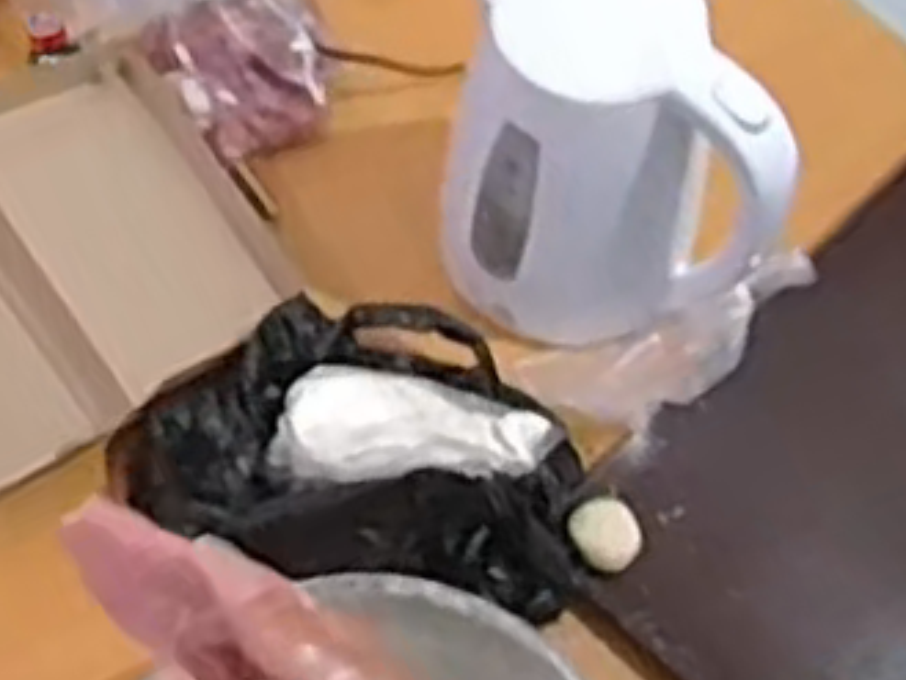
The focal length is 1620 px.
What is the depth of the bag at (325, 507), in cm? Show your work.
Endpoints: (106, 473), (584, 564)
Actual size ≈ 26.9 cm
Size in pixels = √((584 − 106)² + (564 − 473)²) = 487 px
Distance = focal length × actual size ÷ size in pixels = 1620 × 26.9 ÷ 487 = 89.5 cm
